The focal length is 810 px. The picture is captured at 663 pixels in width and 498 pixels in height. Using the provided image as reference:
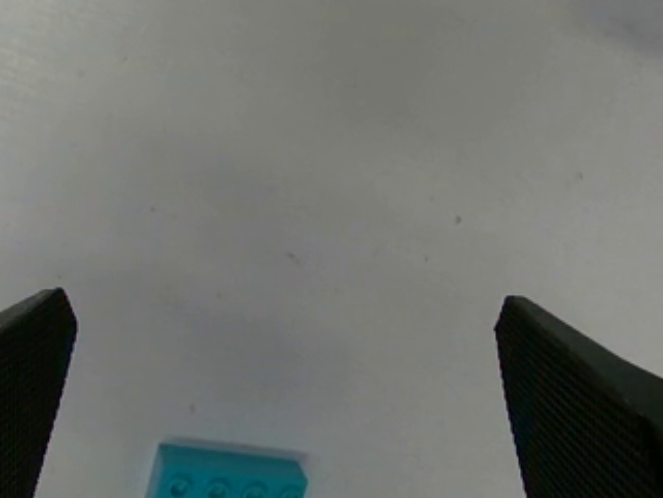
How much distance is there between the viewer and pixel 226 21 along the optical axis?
30.8cm

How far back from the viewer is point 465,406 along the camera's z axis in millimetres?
382

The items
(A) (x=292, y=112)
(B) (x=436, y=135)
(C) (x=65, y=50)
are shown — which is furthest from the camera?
(B) (x=436, y=135)

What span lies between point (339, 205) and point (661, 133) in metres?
0.162

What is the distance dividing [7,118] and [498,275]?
0.219 m

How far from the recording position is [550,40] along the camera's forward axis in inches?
13.85

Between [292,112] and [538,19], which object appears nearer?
[292,112]

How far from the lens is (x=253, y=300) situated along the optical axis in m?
0.338

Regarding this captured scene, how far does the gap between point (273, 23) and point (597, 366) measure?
23.7 centimetres

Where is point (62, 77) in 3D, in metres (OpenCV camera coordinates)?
(-0.100, -0.064, 0.294)

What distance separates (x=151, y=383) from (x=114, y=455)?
3.4 centimetres

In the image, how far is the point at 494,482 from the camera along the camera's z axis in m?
0.398

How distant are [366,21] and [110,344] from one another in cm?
16.6

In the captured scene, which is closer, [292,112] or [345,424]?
[292,112]

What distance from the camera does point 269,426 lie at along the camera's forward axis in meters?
0.353

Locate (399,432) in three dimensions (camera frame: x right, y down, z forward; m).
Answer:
(0.031, 0.084, 0.375)

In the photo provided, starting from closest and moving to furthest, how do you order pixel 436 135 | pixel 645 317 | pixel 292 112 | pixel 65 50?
1. pixel 65 50
2. pixel 292 112
3. pixel 436 135
4. pixel 645 317

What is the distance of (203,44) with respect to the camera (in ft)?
1.008

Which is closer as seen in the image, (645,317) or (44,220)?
(44,220)

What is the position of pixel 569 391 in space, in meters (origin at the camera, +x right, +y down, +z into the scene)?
(0.032, 0.019, 0.110)

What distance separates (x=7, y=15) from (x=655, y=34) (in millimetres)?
278

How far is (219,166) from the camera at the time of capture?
0.320 meters

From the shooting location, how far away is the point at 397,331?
1.187ft
